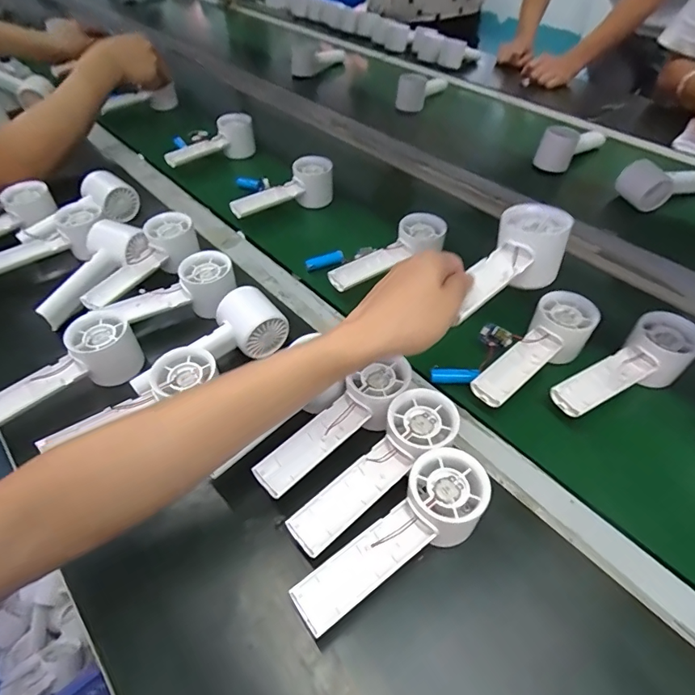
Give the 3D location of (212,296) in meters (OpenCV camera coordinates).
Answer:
(-0.150, -0.057, 0.505)

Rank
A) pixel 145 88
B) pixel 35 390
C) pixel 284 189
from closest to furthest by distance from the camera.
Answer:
1. pixel 35 390
2. pixel 284 189
3. pixel 145 88

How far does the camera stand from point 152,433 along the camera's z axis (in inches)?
10.84

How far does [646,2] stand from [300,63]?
2.587 feet

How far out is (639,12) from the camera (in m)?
1.023

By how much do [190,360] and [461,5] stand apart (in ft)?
4.902

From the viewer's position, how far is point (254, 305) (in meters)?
0.502

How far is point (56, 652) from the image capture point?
73.5cm

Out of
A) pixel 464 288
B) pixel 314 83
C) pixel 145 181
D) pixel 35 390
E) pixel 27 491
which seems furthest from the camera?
pixel 314 83

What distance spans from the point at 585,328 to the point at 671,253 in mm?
498

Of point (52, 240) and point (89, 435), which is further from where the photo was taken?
point (52, 240)

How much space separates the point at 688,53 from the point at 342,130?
78.7 cm

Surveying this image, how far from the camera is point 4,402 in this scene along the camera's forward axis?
41.3 cm

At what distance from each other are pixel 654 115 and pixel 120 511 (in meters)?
1.404

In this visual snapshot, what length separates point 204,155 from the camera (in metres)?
0.765

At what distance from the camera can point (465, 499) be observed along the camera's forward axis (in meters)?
0.330

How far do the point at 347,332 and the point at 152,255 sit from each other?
1.126ft

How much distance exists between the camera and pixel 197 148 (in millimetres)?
757

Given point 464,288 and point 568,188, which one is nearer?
point 464,288

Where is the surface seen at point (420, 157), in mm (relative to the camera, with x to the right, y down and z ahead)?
(142, -369, 879)

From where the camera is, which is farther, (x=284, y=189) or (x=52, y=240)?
(x=284, y=189)

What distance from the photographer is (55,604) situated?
808mm

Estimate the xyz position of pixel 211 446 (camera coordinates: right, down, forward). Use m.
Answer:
(-0.088, 0.064, 0.292)
